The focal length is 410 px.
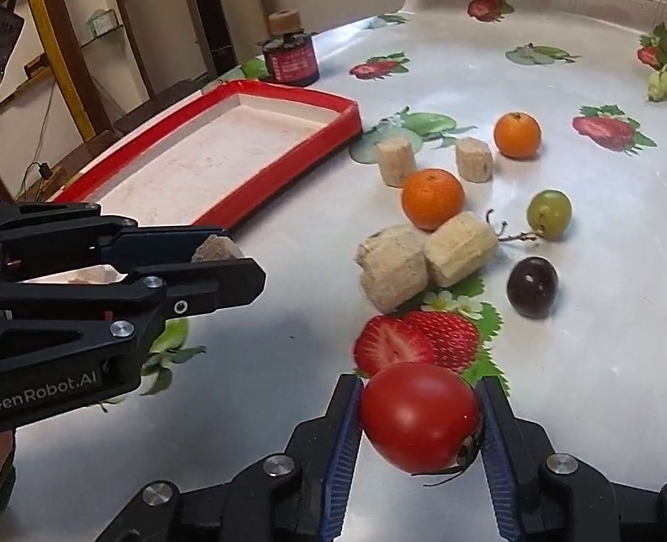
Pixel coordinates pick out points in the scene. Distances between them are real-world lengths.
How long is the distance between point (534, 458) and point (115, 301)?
116 mm

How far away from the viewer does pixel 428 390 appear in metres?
0.102

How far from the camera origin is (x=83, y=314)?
10.4 cm

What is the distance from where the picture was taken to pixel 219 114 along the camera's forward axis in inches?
16.99

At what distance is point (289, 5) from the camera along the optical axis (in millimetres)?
1822

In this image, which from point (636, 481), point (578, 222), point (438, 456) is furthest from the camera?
point (578, 222)

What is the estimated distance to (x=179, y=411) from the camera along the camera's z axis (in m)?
0.194

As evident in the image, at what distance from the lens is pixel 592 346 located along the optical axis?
0.163m

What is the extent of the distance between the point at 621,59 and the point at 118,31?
2.144 meters

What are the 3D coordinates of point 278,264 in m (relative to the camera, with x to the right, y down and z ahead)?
(-0.033, -0.004, 0.248)

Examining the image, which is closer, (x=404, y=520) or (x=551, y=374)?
(x=404, y=520)

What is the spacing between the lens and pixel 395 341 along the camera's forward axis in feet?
0.634

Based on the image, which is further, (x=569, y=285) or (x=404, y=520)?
(x=569, y=285)

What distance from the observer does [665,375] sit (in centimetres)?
14.0

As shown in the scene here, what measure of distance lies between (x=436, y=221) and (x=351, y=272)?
0.180 ft

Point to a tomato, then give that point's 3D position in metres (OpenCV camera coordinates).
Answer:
(419,415), at (0.021, 0.036, 0.098)

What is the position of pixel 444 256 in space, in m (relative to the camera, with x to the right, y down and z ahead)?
(0.052, -0.007, 0.192)

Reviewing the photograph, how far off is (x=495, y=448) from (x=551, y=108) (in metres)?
0.334
